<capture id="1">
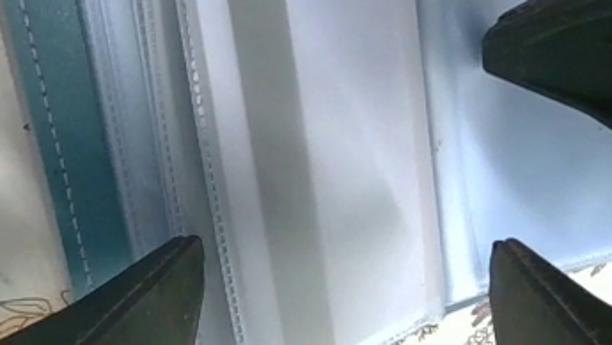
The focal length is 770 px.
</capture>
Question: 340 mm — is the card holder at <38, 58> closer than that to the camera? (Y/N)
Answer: Y

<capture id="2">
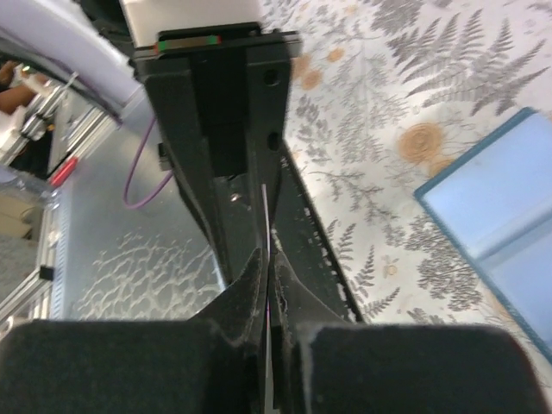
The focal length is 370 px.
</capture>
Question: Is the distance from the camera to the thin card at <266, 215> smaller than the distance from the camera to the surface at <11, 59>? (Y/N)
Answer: Y

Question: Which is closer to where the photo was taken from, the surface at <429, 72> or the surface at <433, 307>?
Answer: The surface at <433, 307>, I think.

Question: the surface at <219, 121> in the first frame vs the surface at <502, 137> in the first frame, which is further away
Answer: The surface at <502, 137> in the first frame, it's more distant.

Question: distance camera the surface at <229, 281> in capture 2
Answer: Estimated at 210 mm.

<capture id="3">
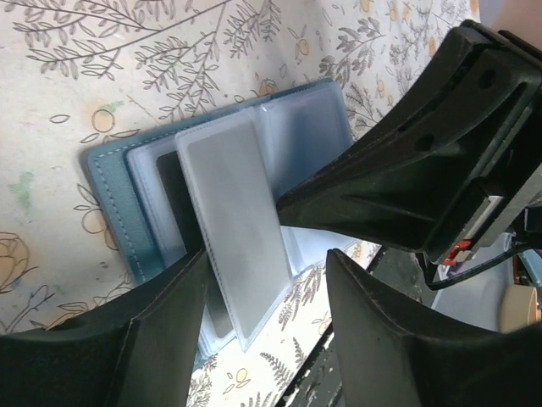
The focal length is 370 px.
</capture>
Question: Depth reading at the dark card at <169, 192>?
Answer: Around 142 mm.

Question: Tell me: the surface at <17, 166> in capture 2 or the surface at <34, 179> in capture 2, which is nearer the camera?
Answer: The surface at <34, 179> in capture 2, by the look of it.

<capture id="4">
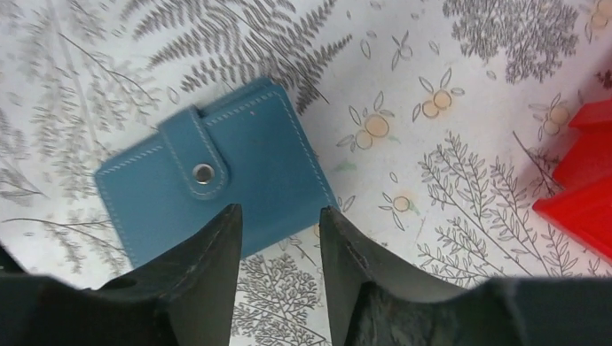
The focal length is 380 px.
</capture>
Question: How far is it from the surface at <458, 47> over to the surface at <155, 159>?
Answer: Approximately 165 mm.

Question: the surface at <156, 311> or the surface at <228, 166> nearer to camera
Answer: The surface at <156, 311> is closest.

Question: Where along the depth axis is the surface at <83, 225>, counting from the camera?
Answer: 204 mm, roughly.

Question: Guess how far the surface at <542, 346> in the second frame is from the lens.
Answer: That's 217 mm.

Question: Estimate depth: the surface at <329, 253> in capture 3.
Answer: I'd say 139 mm.

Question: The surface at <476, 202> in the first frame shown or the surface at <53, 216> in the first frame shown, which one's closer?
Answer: It looks like the surface at <53, 216> in the first frame shown is nearer.

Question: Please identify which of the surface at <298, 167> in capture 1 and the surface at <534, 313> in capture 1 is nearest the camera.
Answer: The surface at <534, 313> in capture 1 sits closer.

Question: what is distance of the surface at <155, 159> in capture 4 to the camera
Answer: Estimated at 182 mm.

